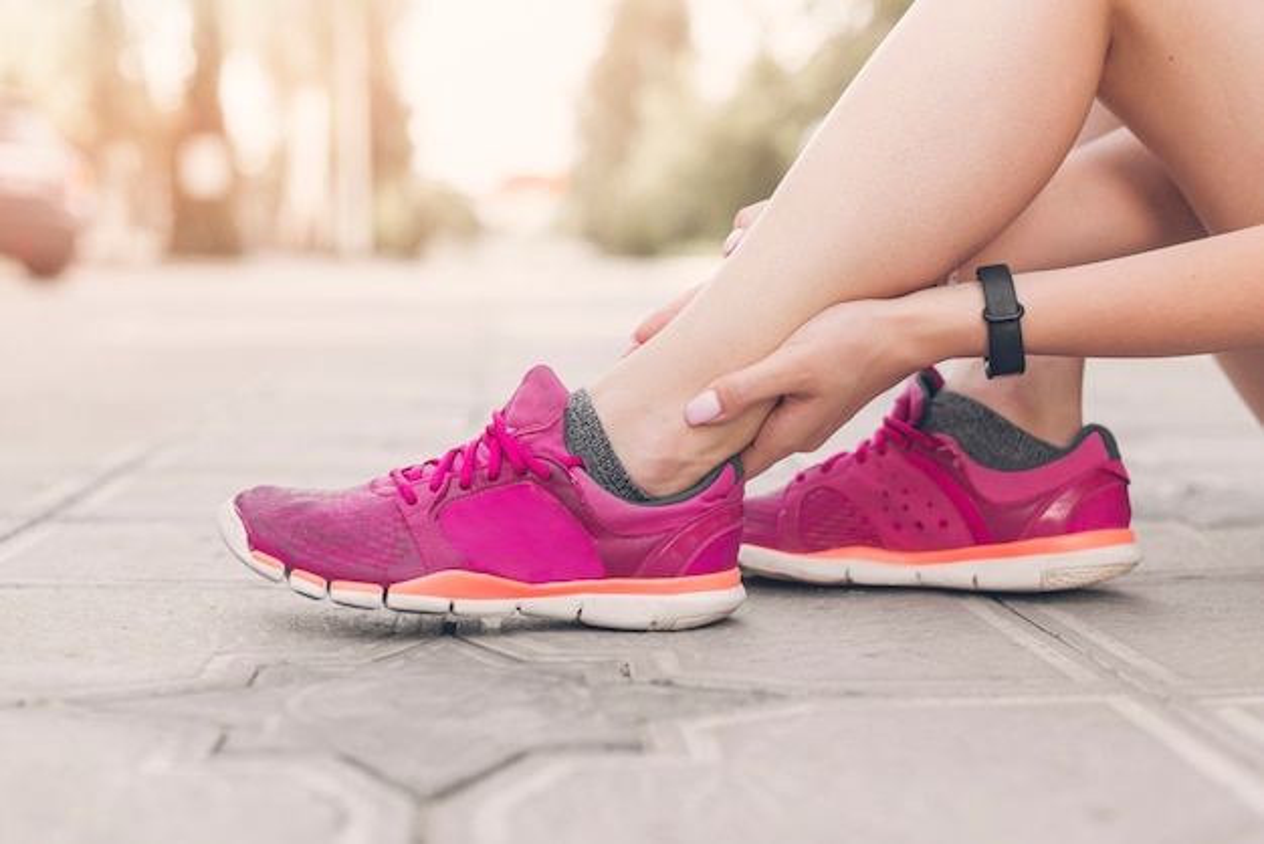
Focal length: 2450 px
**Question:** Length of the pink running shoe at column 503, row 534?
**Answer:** At its longest, the pink running shoe at column 503, row 534 measures roughly 0.26m.

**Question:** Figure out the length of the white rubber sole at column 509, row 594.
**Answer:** The length of the white rubber sole at column 509, row 594 is about 0.25m.

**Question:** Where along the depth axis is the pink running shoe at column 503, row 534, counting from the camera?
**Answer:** Measured from the camera, the pink running shoe at column 503, row 534 is 1.22m away.

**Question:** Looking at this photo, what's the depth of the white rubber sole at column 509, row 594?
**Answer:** From where the picture was taken, the white rubber sole at column 509, row 594 is about 1.22m away.

